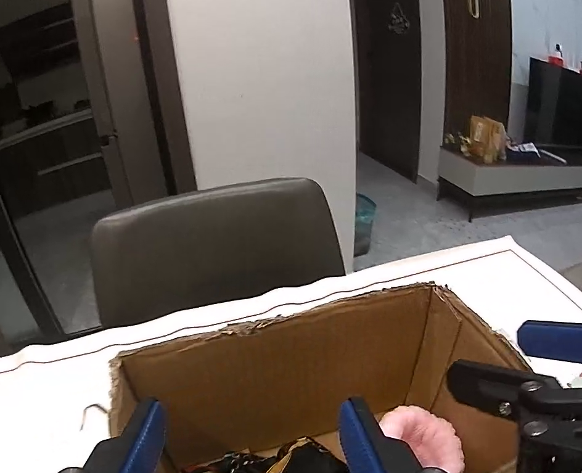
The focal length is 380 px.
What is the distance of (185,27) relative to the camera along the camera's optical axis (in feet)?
3.327

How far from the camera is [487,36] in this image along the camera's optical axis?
2117 mm

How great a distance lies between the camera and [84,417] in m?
0.325

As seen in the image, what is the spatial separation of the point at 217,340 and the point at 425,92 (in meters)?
2.731

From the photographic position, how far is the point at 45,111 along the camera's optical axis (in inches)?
106.04

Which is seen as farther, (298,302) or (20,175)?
(20,175)

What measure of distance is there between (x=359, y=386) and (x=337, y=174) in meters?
1.185

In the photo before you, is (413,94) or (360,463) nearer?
(360,463)

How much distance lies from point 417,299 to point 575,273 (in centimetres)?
220.7

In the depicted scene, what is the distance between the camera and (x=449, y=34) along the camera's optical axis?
6.784 ft

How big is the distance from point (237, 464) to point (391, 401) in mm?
150

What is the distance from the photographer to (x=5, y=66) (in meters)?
2.327

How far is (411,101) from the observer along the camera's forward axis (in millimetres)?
2688

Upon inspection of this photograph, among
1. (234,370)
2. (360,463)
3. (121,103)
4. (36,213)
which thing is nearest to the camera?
(360,463)

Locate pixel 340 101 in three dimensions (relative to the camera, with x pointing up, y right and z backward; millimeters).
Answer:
(483, 179, -1284)

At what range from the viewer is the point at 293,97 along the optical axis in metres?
1.227

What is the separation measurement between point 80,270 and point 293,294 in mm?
1905

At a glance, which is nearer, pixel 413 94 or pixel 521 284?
pixel 521 284

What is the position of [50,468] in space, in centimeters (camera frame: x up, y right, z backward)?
(-21.9, -23.6, -26.4)

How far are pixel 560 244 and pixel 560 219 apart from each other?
454 mm

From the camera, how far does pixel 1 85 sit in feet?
7.856

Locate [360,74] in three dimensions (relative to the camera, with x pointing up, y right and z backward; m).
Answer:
(1.523, 0.667, -3.281)

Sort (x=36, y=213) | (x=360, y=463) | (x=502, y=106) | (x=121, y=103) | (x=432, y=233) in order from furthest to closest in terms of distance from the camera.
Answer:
(x=36, y=213), (x=502, y=106), (x=432, y=233), (x=121, y=103), (x=360, y=463)
